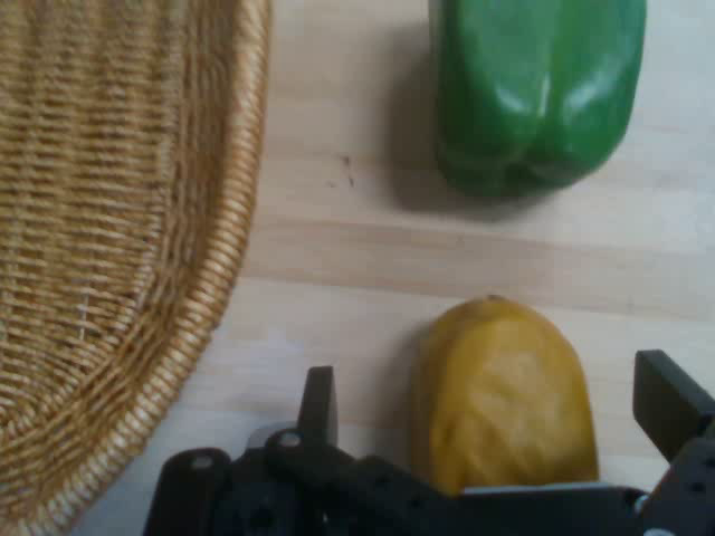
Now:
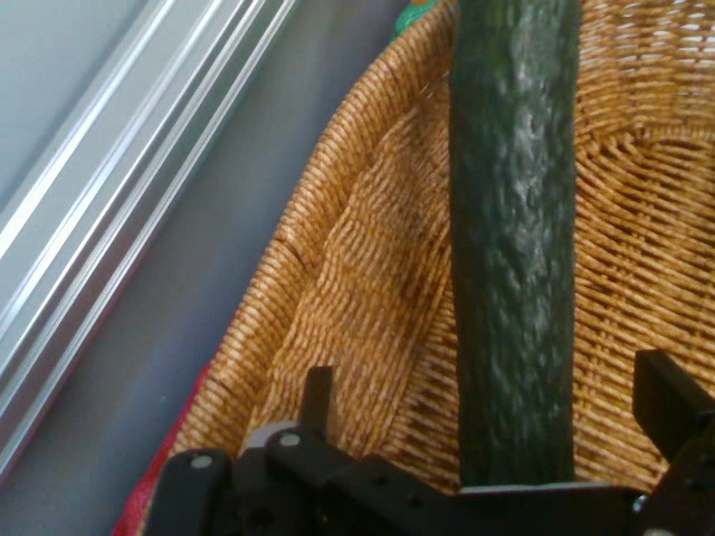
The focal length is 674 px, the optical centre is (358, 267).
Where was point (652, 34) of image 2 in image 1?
out of view
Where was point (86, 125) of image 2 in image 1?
out of view
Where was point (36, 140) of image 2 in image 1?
out of view
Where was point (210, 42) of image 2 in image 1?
out of view
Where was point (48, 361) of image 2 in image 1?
out of view
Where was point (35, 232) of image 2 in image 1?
out of view
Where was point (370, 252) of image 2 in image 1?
out of view
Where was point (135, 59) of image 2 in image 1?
out of view
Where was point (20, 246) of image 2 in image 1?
out of view
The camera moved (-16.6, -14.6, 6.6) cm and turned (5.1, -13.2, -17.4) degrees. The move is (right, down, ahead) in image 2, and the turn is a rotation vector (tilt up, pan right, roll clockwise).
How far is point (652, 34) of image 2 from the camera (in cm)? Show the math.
Same point in image 1: out of view, so can't triangulate
Depth: about 25.5 cm
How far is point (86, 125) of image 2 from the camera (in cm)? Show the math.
Same point in image 1: out of view, so can't triangulate
Depth: about 32.0 cm
